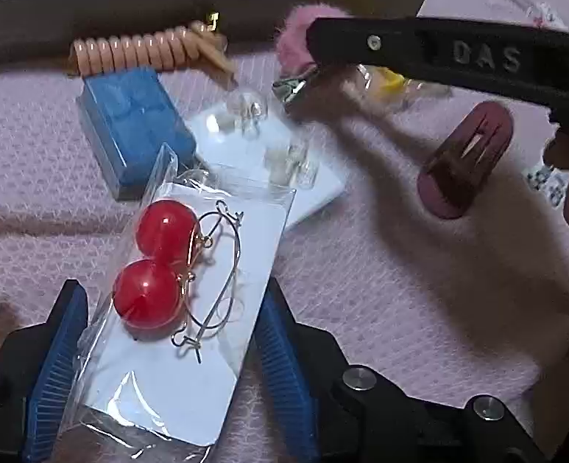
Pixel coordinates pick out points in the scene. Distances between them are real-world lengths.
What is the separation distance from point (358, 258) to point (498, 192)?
4.48 inches

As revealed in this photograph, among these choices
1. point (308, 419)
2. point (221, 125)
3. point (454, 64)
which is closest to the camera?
point (308, 419)

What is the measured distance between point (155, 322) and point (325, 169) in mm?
97

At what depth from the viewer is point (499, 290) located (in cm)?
19.7

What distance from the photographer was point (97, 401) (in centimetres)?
10.6

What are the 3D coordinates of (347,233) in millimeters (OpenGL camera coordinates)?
(25, -1, -180)

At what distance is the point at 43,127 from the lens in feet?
0.513

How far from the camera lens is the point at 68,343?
8.9cm

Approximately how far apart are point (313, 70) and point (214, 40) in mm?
48

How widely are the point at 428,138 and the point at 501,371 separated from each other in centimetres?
12.4

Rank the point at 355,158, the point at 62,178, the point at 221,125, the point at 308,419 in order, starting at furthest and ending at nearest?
1. the point at 355,158
2. the point at 221,125
3. the point at 62,178
4. the point at 308,419

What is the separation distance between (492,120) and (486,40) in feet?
0.576

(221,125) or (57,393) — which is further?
(221,125)

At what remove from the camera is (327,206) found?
0.601 ft

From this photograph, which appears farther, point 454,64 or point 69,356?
point 454,64

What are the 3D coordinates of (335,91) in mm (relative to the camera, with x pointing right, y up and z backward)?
(28, 70, -224)

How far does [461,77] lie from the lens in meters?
0.115

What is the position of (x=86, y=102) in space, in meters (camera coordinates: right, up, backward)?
(-0.071, 0.047, -0.149)

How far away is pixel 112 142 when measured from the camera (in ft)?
0.469

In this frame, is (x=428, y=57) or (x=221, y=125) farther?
(x=221, y=125)

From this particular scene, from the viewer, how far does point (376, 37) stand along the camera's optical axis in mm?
145

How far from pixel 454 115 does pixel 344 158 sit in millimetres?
101

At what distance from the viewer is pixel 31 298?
125 mm
